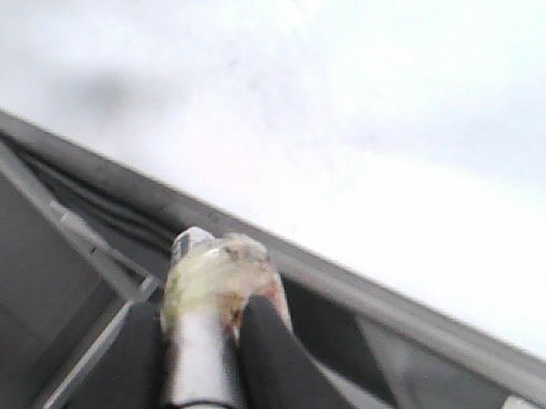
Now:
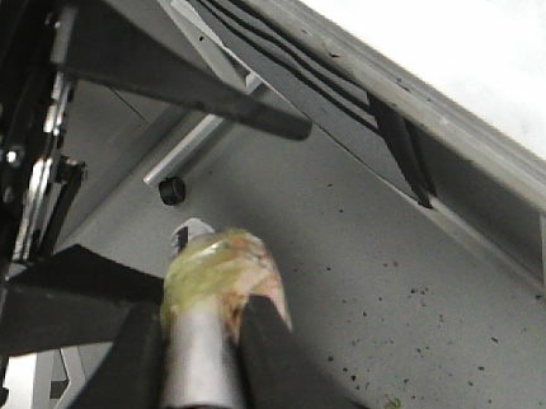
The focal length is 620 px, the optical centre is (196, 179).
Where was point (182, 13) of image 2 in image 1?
[73, 227]
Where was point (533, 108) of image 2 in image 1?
[292, 214]
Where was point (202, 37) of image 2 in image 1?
[94, 248]
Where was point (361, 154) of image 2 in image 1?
hidden
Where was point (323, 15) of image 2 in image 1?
[150, 179]
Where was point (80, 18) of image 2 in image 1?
moved
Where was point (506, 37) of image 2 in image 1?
[263, 167]
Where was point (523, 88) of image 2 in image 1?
[282, 201]
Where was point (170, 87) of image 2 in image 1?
moved
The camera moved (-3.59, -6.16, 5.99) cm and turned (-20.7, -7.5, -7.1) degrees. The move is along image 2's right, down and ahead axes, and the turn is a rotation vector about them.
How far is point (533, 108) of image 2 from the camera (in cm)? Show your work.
In image 1: (292, 214)
Lens distortion: small
With the camera's turn undone = (292, 214) rotated by (20.7, 7.5, 7.1) degrees = (393, 0)
Shift in x = 393 - 533 = -140 px
Pixels from centre = 393 - 196 = 197 px
Depth = (focal length * move right - pixels from centre * move ahead) / shift = (620 * (-3.59) - 197 * 5.99) / (-140) = (-2225.8 - 1180.03) / (-140) = -3405.83 / (-140) = 24.3 cm
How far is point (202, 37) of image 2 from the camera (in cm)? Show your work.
In image 1: (94, 248)
Lens distortion: small
With the camera's turn undone = (94, 248) rotated by (20.7, 7.5, 7.1) degrees = (181, 13)
Shift in y = 13 - 37 = -24 px
Pixels from centre = 13 - 179 = -166 px
Depth = (focal length * move down - pixels from centre * move ahead) / shift = (620 * (-6.16) - (-166) * 5.99) / (-24) = (-3819.2 - (-994.34)) / (-24) = -2824.86 / (-24) = 117.7 cm
